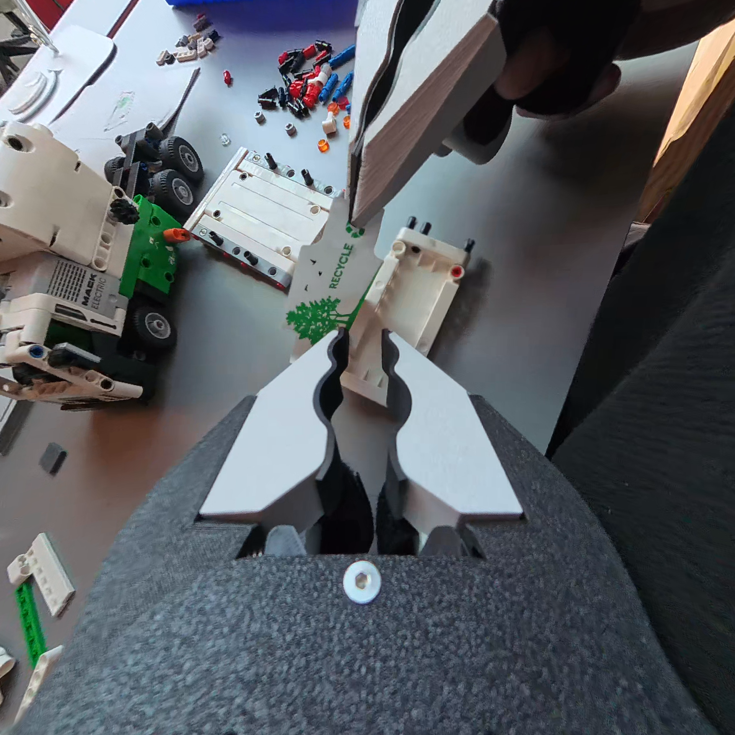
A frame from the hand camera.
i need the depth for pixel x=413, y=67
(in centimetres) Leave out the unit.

9.3

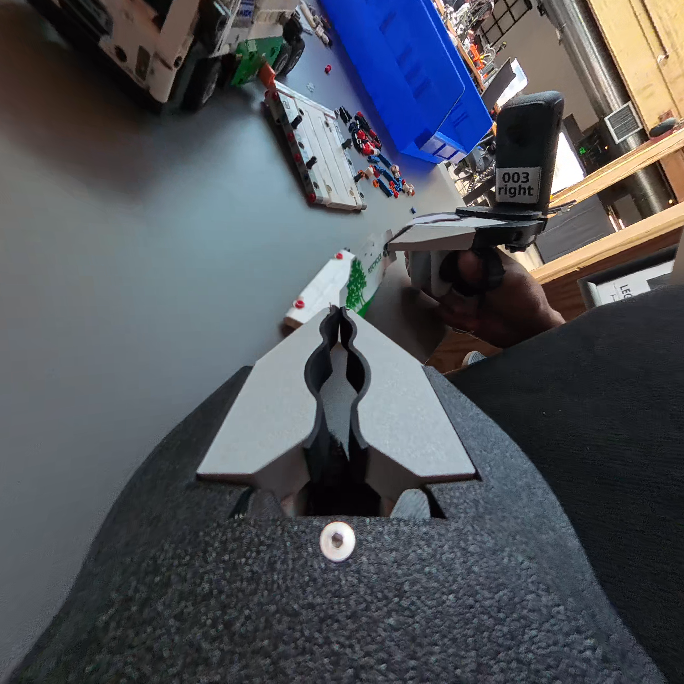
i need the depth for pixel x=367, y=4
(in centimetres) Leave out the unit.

36.8

